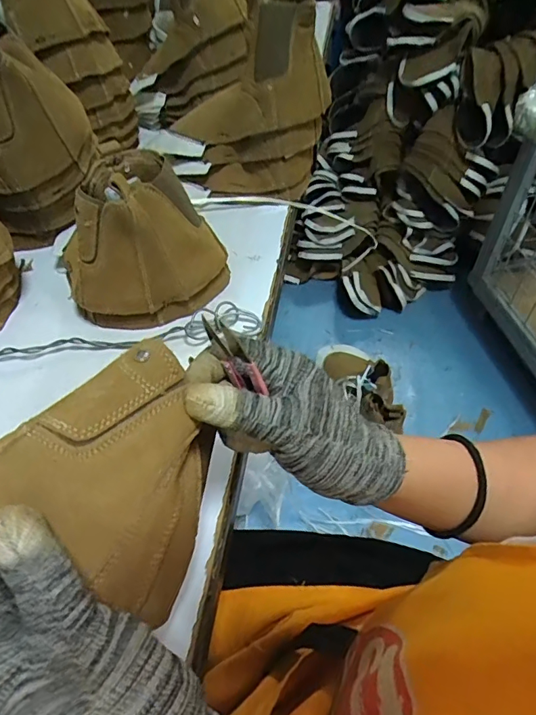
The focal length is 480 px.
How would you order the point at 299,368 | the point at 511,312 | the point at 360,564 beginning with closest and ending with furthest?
the point at 299,368 < the point at 360,564 < the point at 511,312

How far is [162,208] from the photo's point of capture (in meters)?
0.474

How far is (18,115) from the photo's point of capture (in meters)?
0.505

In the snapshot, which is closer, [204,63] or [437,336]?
[204,63]

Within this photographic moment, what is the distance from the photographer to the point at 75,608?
192 mm

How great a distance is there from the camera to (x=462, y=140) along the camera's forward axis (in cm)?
158.0

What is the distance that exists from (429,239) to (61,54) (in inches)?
52.93

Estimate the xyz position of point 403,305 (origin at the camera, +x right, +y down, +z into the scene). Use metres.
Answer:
(0.478, -0.183, 1.696)

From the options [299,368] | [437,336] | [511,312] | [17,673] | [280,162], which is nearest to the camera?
[17,673]

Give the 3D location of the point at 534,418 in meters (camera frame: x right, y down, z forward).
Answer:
(0.770, 0.177, 1.381)

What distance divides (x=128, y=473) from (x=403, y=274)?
1601 mm

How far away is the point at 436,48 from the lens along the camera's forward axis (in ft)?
4.960

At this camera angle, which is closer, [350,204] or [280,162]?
[280,162]

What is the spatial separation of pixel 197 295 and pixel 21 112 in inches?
10.32

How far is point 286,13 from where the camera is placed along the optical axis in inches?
22.71

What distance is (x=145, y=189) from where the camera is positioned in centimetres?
46.1

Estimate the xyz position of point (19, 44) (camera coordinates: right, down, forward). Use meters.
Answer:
(-0.263, -0.332, 0.508)

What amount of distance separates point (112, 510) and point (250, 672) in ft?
1.022

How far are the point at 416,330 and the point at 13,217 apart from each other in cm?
129.8

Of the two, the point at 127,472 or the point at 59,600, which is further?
the point at 127,472

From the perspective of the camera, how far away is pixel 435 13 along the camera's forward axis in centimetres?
147.7

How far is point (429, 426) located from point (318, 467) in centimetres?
118.9

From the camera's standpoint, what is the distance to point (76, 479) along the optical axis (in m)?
0.224
